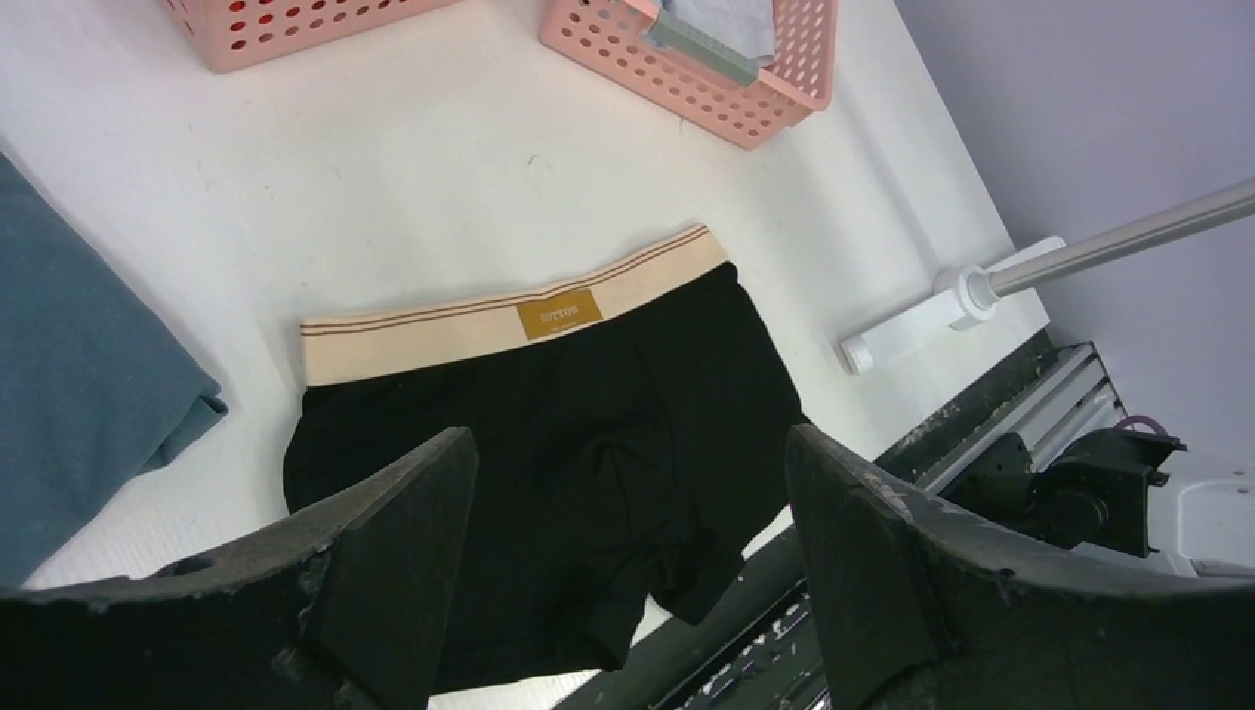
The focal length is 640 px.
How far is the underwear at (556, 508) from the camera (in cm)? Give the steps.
True size ≈ 22.1 cm
Endpoints: (506, 294), (594, 665)
Size in pixels = √((594 - 506)² + (665 - 294)²) = 381 px
Depth = focal length × true size / size in pixels = 640 × 22.1 / 381 = 37.1 cm
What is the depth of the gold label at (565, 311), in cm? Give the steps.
True size ≈ 5.1 cm
Endpoints: (522, 323), (595, 303)
Size in pixels = √((595 - 522)² + (323 - 303)²) = 76 px
Depth = focal length × true size / size in pixels = 640 × 5.1 / 76 = 42.9 cm
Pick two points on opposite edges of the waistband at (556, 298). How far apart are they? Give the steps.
True size ≈ 28.8 cm
Endpoints: (305, 358), (726, 259)
Size in pixels = √((726 - 305)² + (358 - 259)²) = 432 px
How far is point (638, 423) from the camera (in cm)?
40.9
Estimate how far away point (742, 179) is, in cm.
51.6
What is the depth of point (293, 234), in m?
0.346
